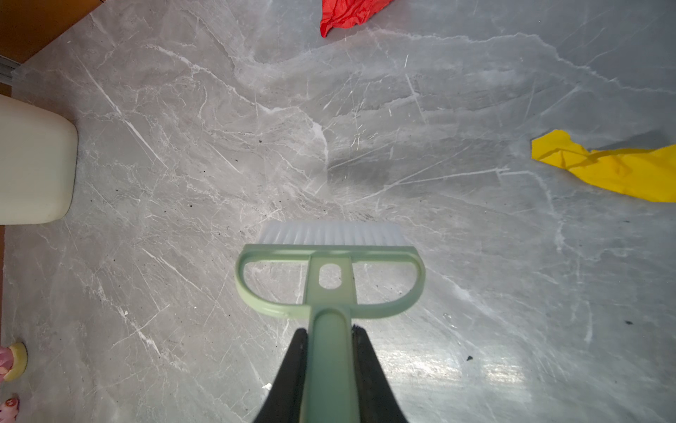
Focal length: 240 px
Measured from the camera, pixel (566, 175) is 17.8 centimeters away.
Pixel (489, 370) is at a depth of 18.5 centimeters.
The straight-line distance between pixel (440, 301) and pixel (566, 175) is 13.1 centimeters.
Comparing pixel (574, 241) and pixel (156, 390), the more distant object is pixel (156, 390).
